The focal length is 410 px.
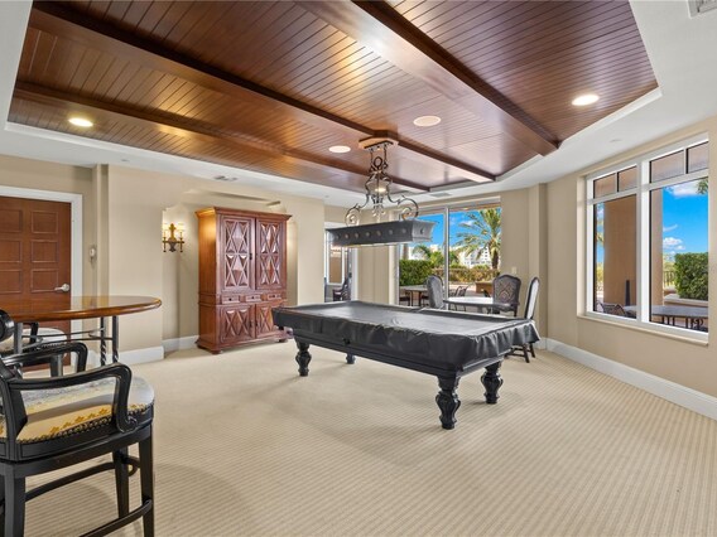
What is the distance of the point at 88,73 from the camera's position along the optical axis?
8.87 ft

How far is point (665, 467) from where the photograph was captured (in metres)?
2.68

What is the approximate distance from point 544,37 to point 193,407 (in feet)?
12.6

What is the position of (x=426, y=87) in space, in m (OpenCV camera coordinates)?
(0.49, -1.32, 2.99)

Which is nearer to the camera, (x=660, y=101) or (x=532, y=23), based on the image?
(x=532, y=23)

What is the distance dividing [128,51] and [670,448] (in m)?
4.43

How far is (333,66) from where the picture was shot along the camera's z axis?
266 centimetres

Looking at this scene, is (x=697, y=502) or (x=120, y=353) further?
(x=120, y=353)

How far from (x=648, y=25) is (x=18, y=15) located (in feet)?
10.3

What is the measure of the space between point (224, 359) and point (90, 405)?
379 centimetres

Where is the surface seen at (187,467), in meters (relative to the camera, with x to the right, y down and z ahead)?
(-1.10, 1.27, 2.56)

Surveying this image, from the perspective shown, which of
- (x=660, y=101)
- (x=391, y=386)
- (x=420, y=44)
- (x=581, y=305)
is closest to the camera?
(x=420, y=44)

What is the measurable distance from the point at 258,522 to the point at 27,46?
118 inches

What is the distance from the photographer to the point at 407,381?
448 centimetres

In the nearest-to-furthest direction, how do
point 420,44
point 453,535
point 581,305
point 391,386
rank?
point 453,535 < point 420,44 < point 391,386 < point 581,305

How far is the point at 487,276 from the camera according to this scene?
7.84 m

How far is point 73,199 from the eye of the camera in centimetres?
491

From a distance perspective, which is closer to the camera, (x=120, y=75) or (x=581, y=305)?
(x=120, y=75)

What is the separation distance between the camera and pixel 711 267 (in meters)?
3.63

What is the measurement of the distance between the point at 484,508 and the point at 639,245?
3.70m

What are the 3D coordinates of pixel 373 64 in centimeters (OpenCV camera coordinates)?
(9, -132, 264)

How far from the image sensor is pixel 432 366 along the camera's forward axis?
334 cm

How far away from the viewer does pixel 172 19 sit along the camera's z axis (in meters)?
2.14
